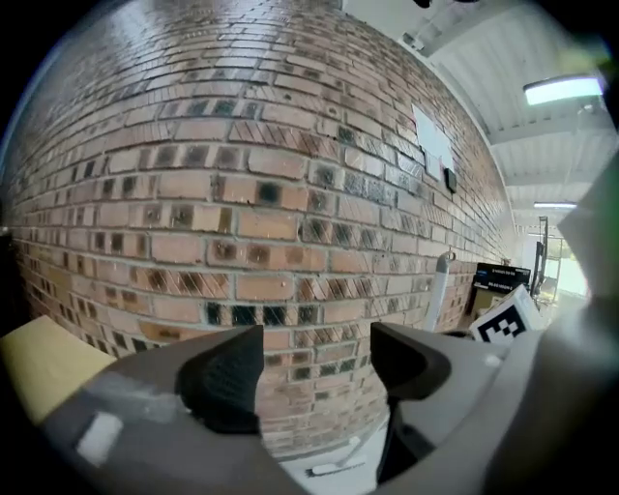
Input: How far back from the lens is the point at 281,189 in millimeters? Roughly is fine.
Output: 262
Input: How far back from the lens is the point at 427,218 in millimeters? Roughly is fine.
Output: 409
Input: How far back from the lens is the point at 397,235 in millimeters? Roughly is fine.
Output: 367
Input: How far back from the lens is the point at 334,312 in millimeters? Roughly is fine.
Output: 323
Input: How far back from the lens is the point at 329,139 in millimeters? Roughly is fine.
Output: 280
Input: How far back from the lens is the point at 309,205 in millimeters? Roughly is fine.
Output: 281
